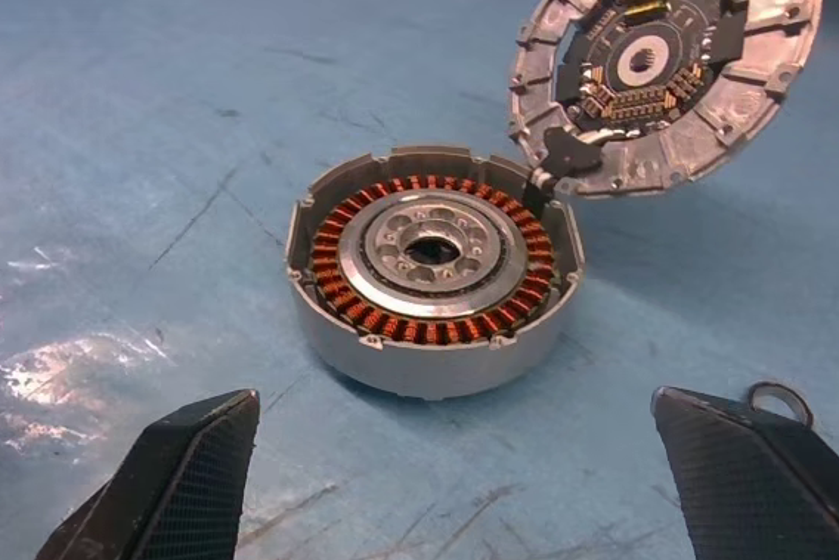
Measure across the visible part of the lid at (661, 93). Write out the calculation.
Real size ≈ 8.6 cm
Edge pixels: (511, 93), (786, 93)
Apparent size = 786 − 511 = 275 px
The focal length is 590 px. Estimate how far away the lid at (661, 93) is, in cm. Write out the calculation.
Distance from the camera = focal length × real size ÷ apparent size = 590 × 8.6 ÷ 275 = 18.5 cm
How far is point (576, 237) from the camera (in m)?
0.185
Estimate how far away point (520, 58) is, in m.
0.208
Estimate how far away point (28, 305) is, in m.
0.210
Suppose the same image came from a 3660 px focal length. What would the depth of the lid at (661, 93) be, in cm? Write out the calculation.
Distance from the camera = focal length × real size ÷ apparent size = 3660 × 8.6 ÷ 275 = 114.5 cm
